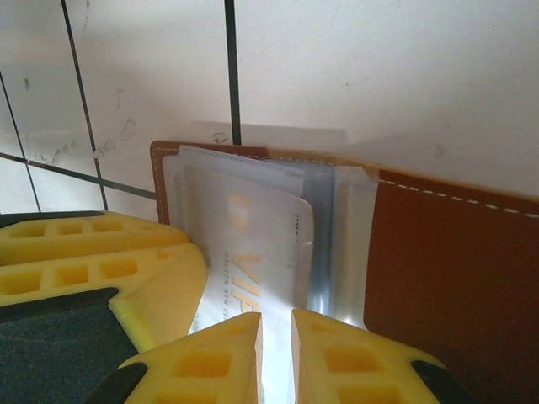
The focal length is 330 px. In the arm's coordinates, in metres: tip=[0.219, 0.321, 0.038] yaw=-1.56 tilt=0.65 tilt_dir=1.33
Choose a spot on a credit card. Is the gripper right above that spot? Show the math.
Credit card: pixel (253, 244)
Where the gripper would land: (296, 309)
Offset right in the image ~ -0.017 m
Offset up in the image ~ 0.017 m
Image right, in the arm's axes = (cos(yaw), sin(yaw)) = (cos(-1.56), sin(-1.56)) = (0.011, -1.000)
Image up, in the arm's axes = (-sin(yaw), cos(yaw)) = (1.000, 0.011)
Move = offset right * image right + offset up * image up = -0.017 * (0.011, -1.000) + 0.017 * (1.000, 0.011) = (0.017, 0.017) m
New position = tip + move = (0.219, 0.321) + (0.017, 0.017) = (0.236, 0.338) m
Distance to move = sqrt(0.017**2 + 0.017**2) = 0.024 m
Lined up (within 0.02 m)? 0.024 >= 0.02, so no
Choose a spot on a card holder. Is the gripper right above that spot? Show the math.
Card holder: pixel (455, 279)
Where the gripper would land: (296, 309)
Offset right in the image ~ 0.040 m
Offset up in the image ~ 0.025 m
Image right, in the arm's axes = (cos(yaw), sin(yaw)) = (cos(-1.56), sin(-1.56)) = (0.011, -1.000)
Image up, in the arm's axes = (-sin(yaw), cos(yaw)) = (1.000, 0.011)
Move = offset right * image right + offset up * image up = 0.040 * (0.011, -1.000) + 0.025 * (1.000, 0.011) = (0.025, -0.040) m
New position = tip + move = (0.219, 0.321) + (0.025, -0.040) = (0.244, 0.281) m
Distance to move = sqrt(0.025**2 + (-0.040)**2) = 0.047 m
Lined up (within 0.02 m)? 0.047 >= 0.02, so no
